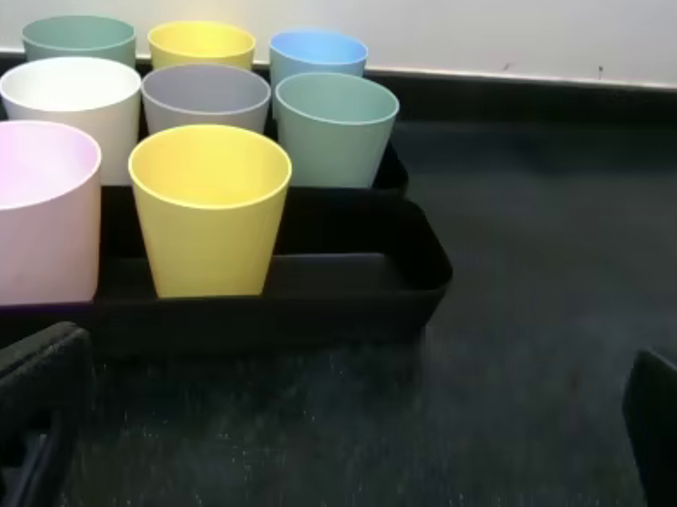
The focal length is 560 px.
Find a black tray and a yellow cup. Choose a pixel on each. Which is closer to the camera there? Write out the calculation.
Black tray: at (360, 271), depth ≈ 34.0 cm
Yellow cup: at (209, 169), depth ≈ 28.8 cm
Depths: 28.8 < 34.0
Closer: yellow cup
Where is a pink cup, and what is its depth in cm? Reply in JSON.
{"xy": [0, 177], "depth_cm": 26.7}
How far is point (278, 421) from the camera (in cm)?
25.1
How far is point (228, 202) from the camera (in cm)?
29.6
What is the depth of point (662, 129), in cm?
58.2
